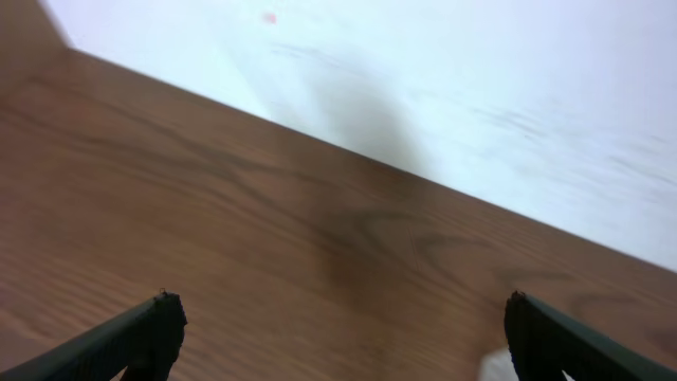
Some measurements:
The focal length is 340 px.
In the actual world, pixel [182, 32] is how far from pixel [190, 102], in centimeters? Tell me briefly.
Straight-line distance, pixel [182, 32] to pixel [190, 102]: 10.8cm.
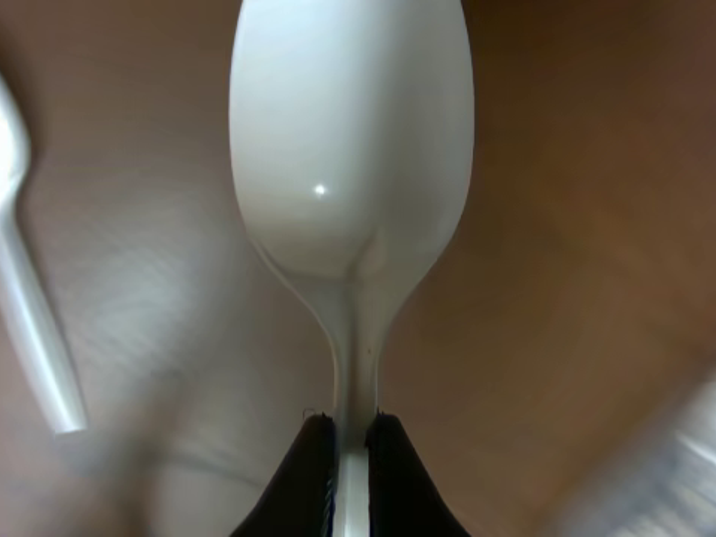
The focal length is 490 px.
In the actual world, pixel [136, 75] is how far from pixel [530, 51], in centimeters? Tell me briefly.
Straight-line distance, pixel [136, 75] to pixel [530, 51]: 15.5cm.
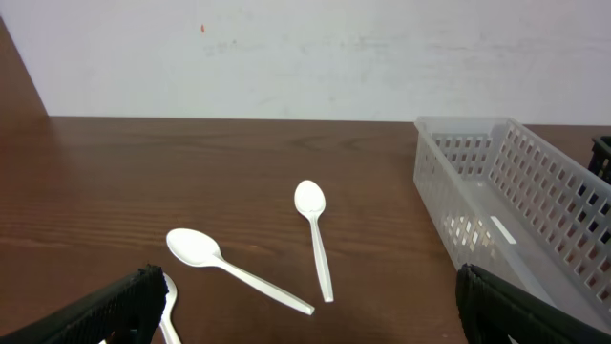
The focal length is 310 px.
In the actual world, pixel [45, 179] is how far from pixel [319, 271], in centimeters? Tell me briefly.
Straight-line distance, pixel [45, 179] to pixel [319, 271]: 41.6cm.
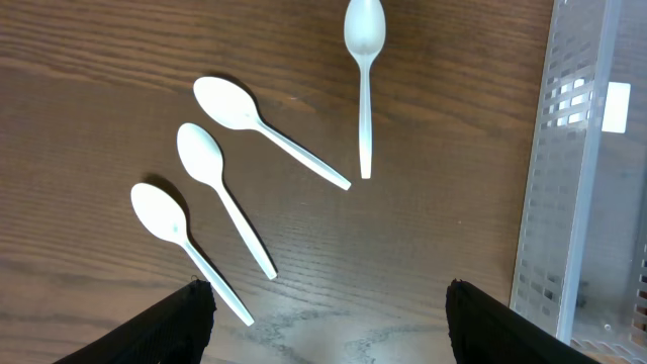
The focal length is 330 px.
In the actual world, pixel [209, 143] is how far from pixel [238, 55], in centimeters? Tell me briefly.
Straight-line distance, pixel [209, 143] to pixel [238, 55]: 8.7cm.
